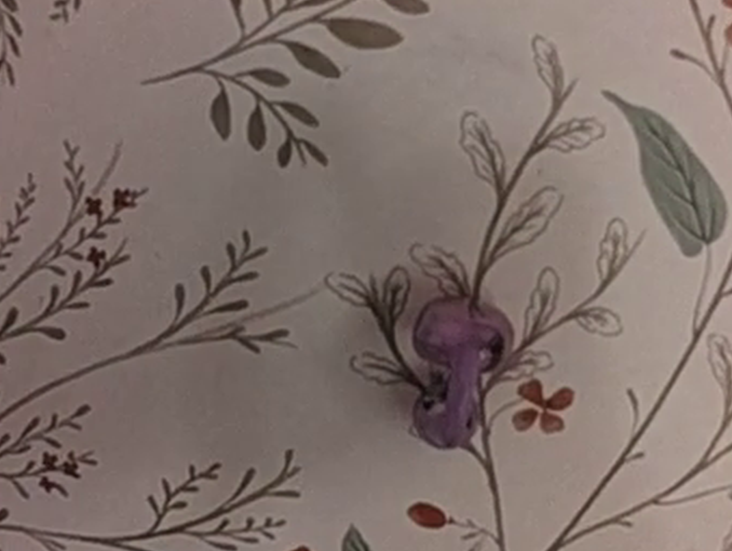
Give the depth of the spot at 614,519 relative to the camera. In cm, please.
about 14.2 cm
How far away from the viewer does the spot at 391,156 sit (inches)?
about 5.3 in
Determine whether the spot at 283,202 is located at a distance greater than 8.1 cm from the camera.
yes
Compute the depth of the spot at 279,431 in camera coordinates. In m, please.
about 0.147 m
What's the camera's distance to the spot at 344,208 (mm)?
about 138 mm
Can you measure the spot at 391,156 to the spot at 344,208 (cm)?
about 1.3 cm
